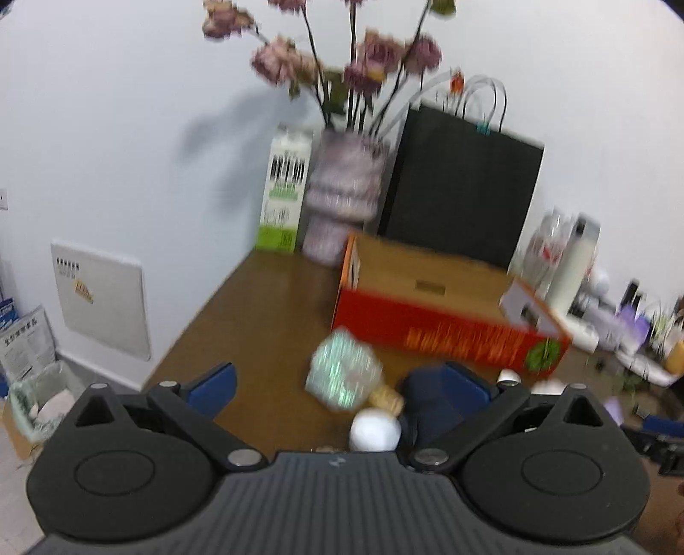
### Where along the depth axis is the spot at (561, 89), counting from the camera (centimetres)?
48.8

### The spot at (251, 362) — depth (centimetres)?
31.4

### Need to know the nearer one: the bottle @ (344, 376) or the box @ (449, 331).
bottle

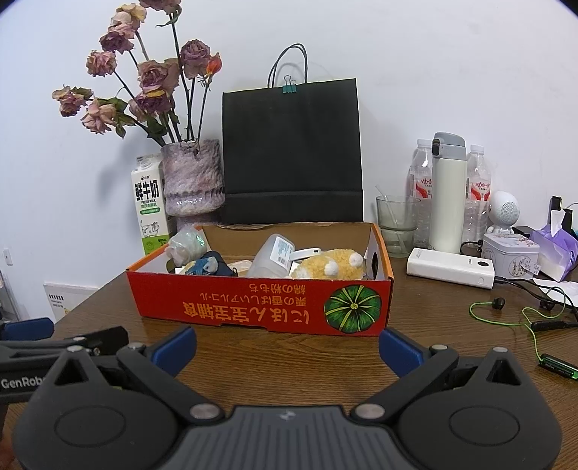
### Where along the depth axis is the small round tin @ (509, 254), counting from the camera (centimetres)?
35.7

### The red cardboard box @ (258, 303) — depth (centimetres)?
29.5

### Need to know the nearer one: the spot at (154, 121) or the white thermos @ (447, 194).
white thermos @ (447, 194)

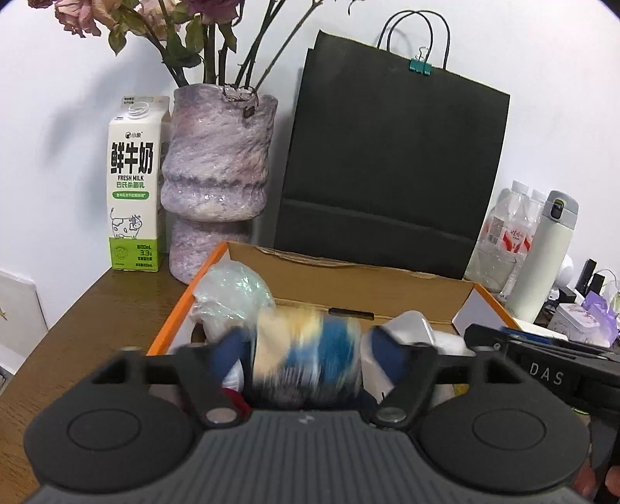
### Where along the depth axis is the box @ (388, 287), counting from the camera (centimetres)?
34.3

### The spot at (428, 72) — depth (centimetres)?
26.8

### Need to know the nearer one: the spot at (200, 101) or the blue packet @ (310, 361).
blue packet @ (310, 361)

